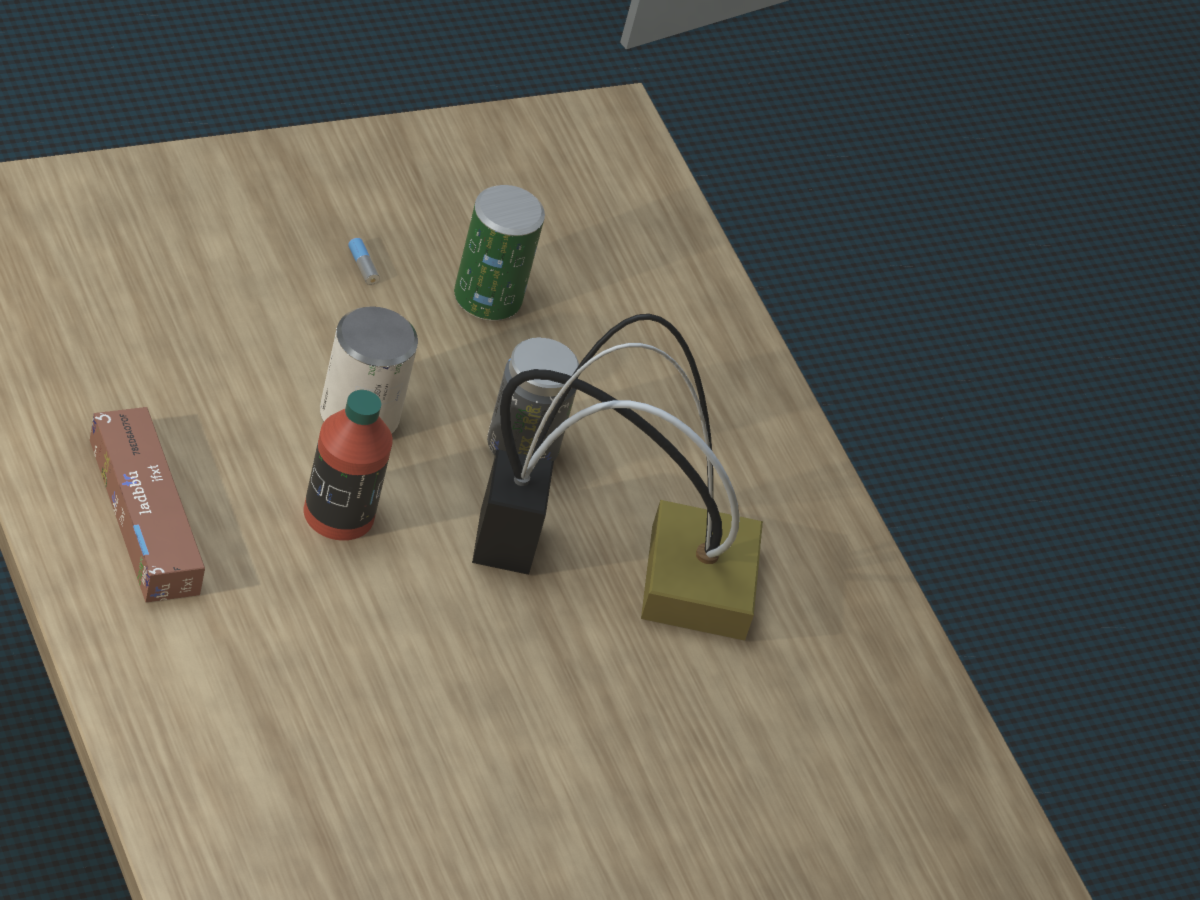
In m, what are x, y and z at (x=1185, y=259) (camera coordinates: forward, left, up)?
(5.032, -0.741, 0.241)

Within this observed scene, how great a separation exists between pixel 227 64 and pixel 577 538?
1.508 metres

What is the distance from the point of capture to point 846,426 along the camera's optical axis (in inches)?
185.42

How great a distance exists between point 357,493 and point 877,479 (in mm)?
1288

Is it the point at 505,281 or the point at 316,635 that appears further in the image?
the point at 505,281

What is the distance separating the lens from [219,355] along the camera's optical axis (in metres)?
3.658

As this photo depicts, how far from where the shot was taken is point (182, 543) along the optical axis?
3445 mm

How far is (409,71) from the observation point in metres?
4.981

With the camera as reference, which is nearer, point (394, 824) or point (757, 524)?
point (394, 824)

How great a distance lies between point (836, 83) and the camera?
512.9 centimetres

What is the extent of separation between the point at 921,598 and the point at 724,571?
0.201 meters

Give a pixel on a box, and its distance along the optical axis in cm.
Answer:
[147,504], 346.7 cm

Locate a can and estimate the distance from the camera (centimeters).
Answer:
(499, 252), 368.8 centimeters

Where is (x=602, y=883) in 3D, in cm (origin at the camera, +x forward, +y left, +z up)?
(333.4, -0.2, -36.3)

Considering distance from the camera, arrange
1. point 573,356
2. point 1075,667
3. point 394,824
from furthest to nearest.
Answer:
point 1075,667 → point 573,356 → point 394,824

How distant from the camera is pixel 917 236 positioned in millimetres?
4961

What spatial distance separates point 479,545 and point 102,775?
421mm

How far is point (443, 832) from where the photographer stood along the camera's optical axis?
3337mm

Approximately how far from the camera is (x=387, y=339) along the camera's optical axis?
3.559 metres
